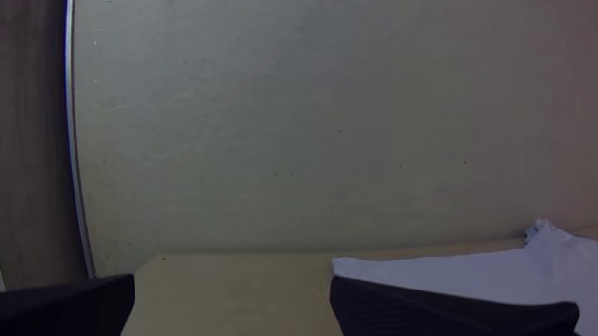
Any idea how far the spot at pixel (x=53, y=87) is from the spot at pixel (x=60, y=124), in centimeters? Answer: 8 cm
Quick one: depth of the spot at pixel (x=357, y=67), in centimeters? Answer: 56 cm
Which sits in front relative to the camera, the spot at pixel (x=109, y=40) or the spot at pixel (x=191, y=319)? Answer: the spot at pixel (x=191, y=319)
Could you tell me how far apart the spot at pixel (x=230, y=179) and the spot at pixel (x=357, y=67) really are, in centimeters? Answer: 29 cm
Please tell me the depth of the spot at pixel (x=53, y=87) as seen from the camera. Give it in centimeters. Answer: 53 cm
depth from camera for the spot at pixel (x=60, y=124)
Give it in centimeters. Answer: 56 cm
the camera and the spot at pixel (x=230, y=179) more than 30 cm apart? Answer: yes
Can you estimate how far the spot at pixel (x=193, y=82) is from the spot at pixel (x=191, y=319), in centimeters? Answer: 39 cm
